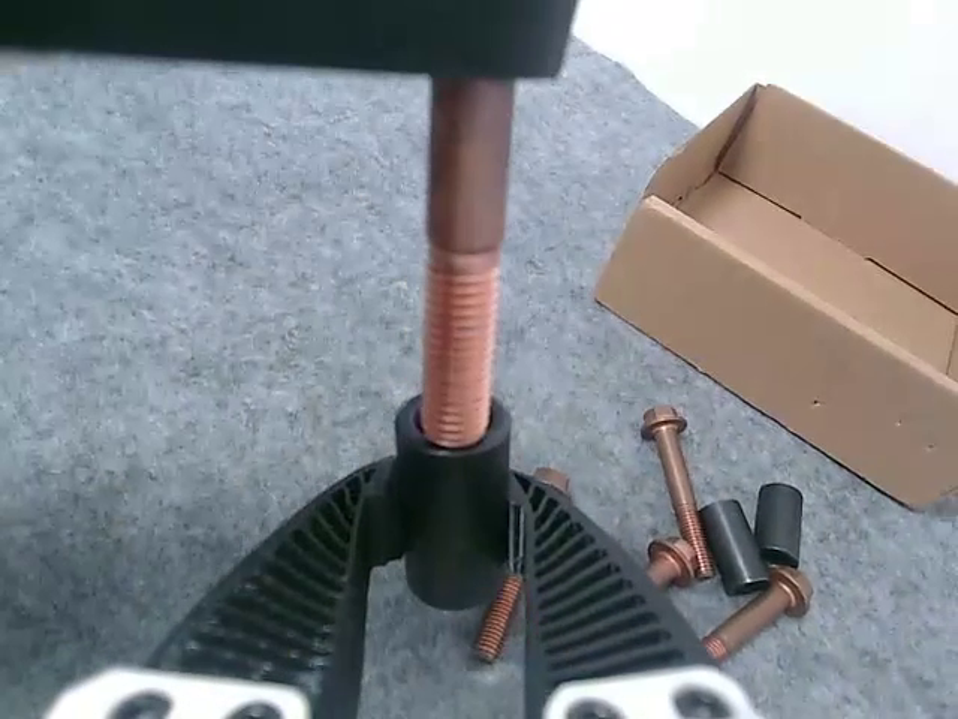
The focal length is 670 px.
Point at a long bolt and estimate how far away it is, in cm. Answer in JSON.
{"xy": [669, 568], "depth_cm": 25.9}
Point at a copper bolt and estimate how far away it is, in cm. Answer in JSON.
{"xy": [663, 423], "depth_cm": 29.8}
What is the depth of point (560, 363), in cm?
32.3
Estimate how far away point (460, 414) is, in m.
0.108
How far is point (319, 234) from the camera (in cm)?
33.3
